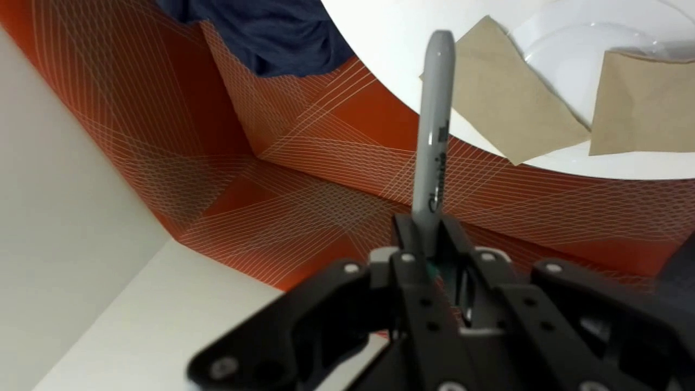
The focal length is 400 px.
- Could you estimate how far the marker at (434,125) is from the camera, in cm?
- 14.7 centimetres
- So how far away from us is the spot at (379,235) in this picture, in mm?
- 1080 millimetres
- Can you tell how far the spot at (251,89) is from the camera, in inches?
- 42.3 inches
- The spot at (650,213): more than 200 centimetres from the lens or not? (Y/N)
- N
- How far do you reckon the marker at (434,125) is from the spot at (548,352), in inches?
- 3.5 inches
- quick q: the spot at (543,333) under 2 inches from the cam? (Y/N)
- N
